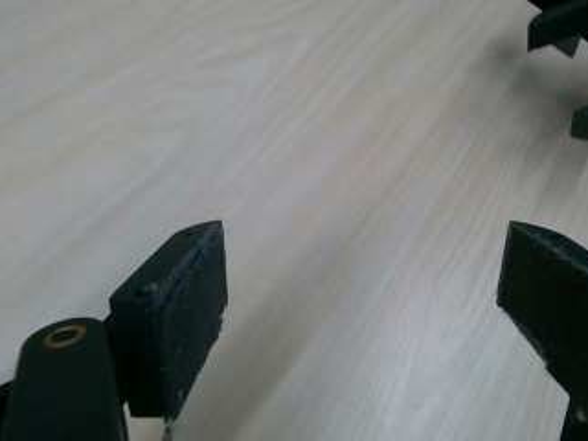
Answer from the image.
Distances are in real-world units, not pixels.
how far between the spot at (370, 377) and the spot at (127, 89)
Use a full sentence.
In the real scene, the spot at (370, 377) and the spot at (127, 89) are separated by 0.184 meters, point to point.

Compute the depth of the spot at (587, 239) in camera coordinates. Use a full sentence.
The spot at (587, 239) has a depth from the camera of 0.231 meters.

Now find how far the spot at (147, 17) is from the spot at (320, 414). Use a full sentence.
The vector from the spot at (320, 414) to the spot at (147, 17) has a length of 0.231 meters.

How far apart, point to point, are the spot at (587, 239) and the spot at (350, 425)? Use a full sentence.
The distance separating the spot at (587, 239) and the spot at (350, 425) is roughly 0.188 meters.

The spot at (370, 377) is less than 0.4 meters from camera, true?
Yes

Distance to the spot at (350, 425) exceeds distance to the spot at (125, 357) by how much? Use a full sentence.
The front-to-back separation from the spot at (125, 357) back to the spot at (350, 425) is 0.090 meters.

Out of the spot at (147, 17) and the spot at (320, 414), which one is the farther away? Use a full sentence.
From the camera's viewpoint, the farther of the spot at (147, 17) and the spot at (320, 414) is the spot at (147, 17).

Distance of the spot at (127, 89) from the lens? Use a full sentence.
Seen from the camera, the spot at (127, 89) lies at a depth of 0.212 meters.

